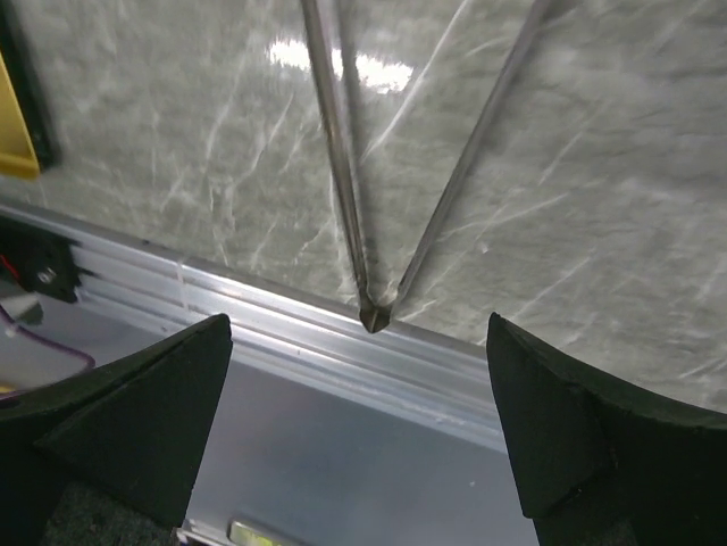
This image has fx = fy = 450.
**i need the depth for the spot at (337, 99)
A rough figure will do. Answer in a sentence.**
Seen from the camera, the spot at (337, 99) lies at a depth of 23 cm.

**Could you estimate how far the spot at (414, 250) is from the camera? A rough figure will do. Answer in a sentence.**
The estimated depth of the spot at (414, 250) from the camera is 27 cm.

**Looking at this photo, is the spot at (237, 452) or the spot at (89, 94) farther from where the picture was taken? Answer in a sentence.**
Ranking the spot at (237, 452) and the spot at (89, 94) by depth, the farther comes out as the spot at (237, 452).

